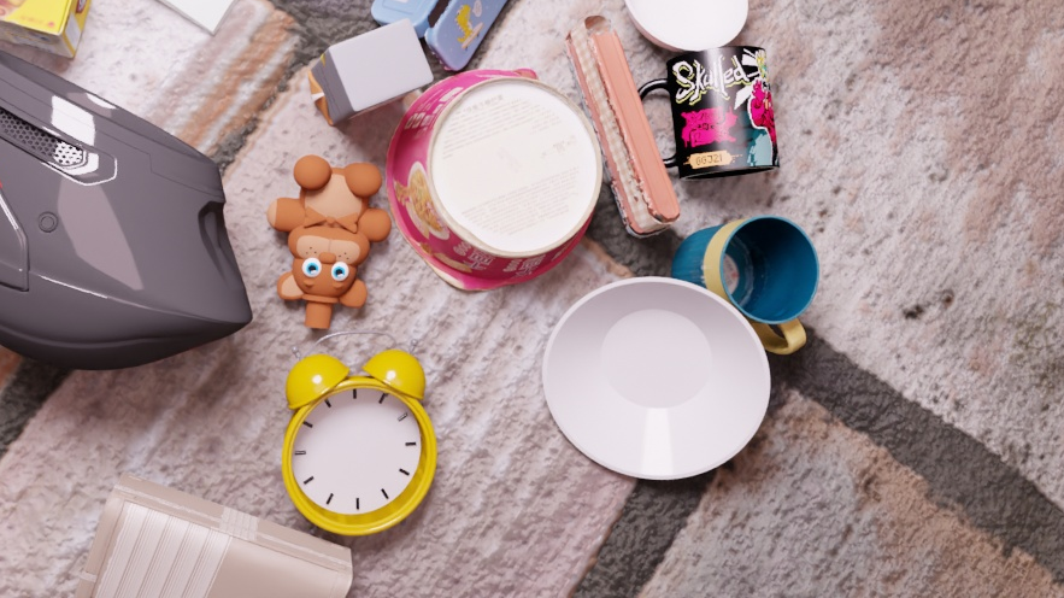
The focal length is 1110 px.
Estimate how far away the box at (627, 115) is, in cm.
90.3
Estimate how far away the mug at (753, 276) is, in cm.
88.5
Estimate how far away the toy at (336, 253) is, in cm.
83.3
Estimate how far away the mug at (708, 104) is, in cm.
91.5
